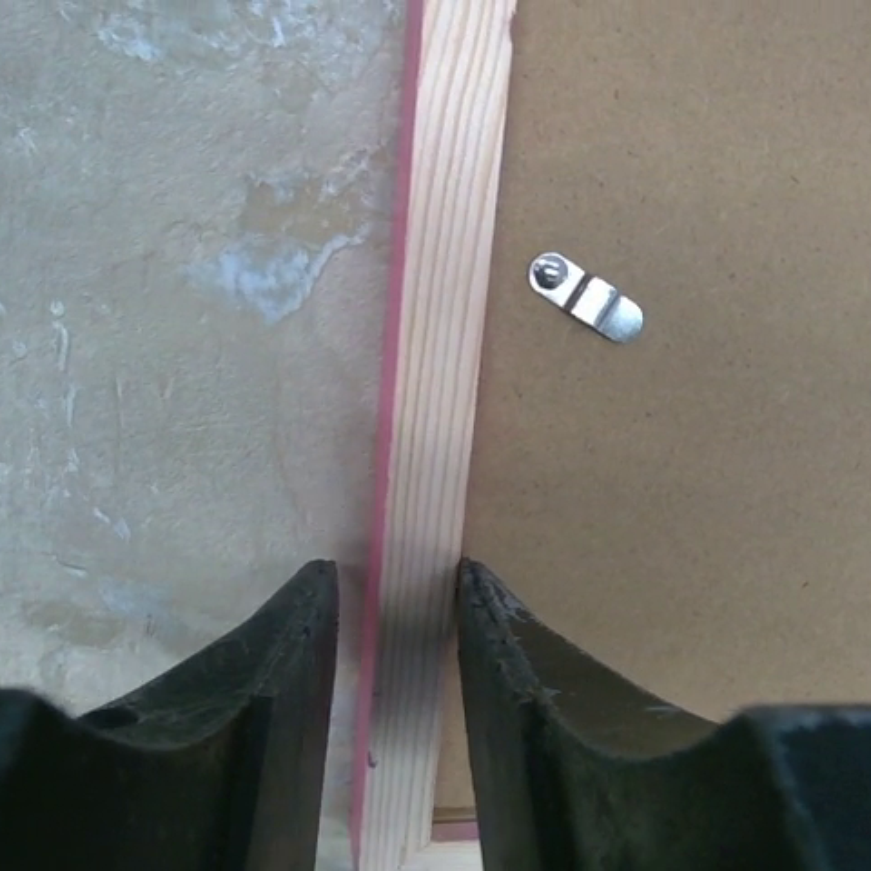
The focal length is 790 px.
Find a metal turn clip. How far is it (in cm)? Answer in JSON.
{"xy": [563, 282], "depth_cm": 14.5}
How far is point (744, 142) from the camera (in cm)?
14.4
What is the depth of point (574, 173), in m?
0.141
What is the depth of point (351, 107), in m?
0.138
